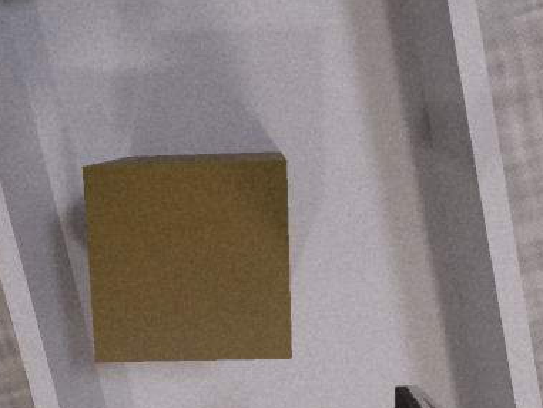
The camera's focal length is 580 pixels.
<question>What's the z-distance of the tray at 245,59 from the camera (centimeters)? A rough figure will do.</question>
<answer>20 centimeters</answer>
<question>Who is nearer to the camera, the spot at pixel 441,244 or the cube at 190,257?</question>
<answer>The cube at 190,257</answer>
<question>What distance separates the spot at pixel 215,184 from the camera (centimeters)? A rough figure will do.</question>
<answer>16 centimeters</answer>
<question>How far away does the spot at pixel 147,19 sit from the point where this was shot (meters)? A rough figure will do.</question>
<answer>0.20 meters</answer>
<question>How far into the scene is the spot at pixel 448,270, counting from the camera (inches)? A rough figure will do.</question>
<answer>8 inches</answer>
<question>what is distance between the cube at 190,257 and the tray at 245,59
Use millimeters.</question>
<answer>82 millimeters</answer>
